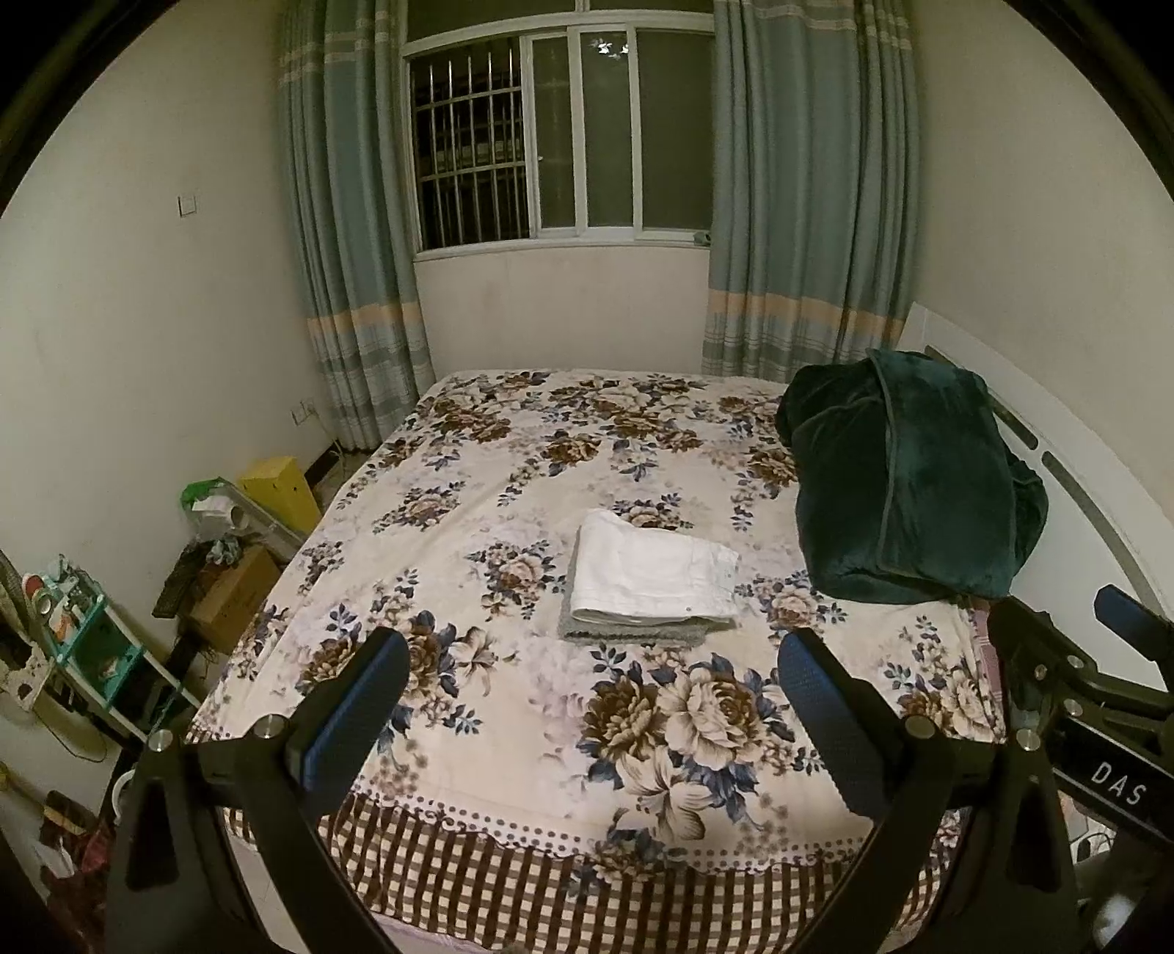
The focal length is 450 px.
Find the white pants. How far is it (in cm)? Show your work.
Location: (654, 577)
Edges: (576, 564), (735, 570)
Span in the image = sqrt((735 - 576)**2 + (570 - 564)**2) = 159 px
Actual span ~ 29.0 cm
Distance from the camera = focal length * actual span / span in the image = 450 * 29.0 / 159 = 82.1 cm
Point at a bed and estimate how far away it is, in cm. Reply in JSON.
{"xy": [514, 815], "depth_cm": 50.8}
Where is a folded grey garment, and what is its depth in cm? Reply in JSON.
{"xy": [624, 633], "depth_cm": 74.1}
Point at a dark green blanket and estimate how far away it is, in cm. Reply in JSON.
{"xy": [910, 485], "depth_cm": 74.3}
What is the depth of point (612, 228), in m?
1.581
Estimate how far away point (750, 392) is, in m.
1.461
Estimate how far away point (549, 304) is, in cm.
170.4
